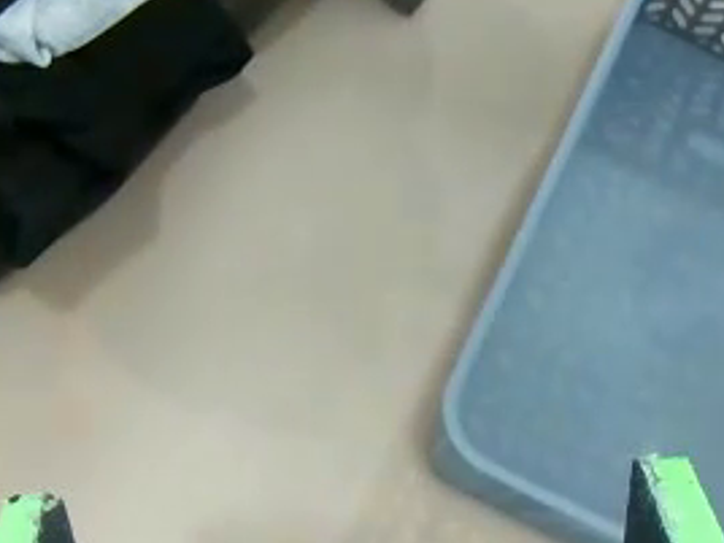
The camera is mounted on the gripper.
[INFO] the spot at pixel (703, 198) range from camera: 49.8cm.
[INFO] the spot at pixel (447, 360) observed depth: 46.5cm.
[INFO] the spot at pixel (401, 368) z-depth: 46.2cm.
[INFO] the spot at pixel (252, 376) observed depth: 45.5cm.
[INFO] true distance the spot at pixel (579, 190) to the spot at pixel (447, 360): 11.3cm.
